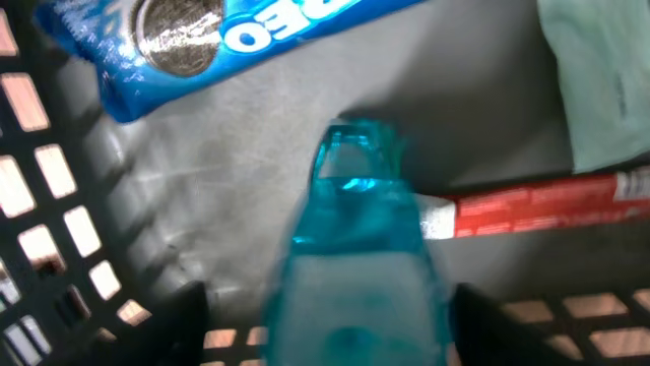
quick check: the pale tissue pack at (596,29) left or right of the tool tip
Right
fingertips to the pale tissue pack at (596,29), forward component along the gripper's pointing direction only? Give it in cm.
Around 8.1 cm
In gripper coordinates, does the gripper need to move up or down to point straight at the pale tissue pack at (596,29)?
Up
